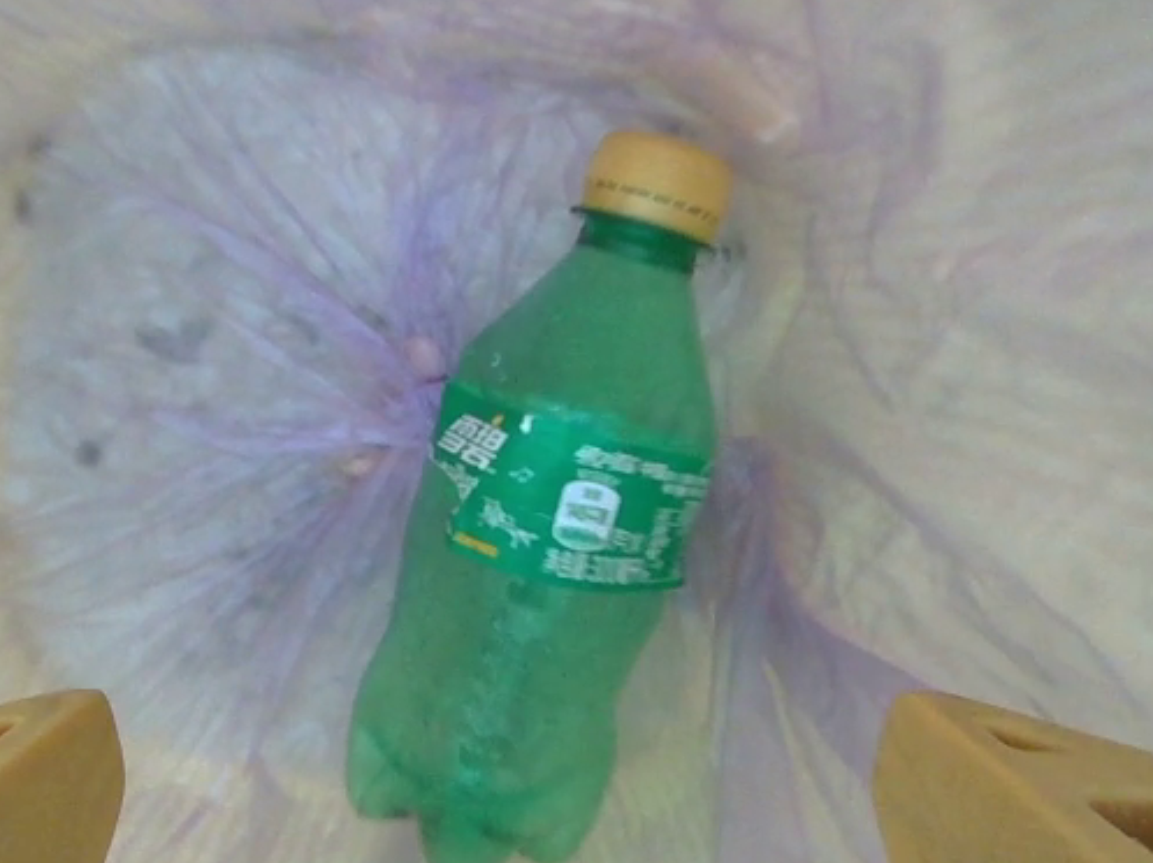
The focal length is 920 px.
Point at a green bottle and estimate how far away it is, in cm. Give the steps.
Position in the image: (546, 597)
Endpoints: (422, 470), (688, 546)
Size in pixels = sqrt((688 - 422)**2 + (546 - 470)**2) = 277 px
True size ~ 5.6 cm
Depth = focal length * true size / size in pixels = 920 * 5.6 / 277 = 18.6 cm
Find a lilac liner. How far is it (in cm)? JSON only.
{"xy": [177, 425], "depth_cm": 23.8}
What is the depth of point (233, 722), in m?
0.253
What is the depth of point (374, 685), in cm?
19.8
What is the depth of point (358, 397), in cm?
23.1
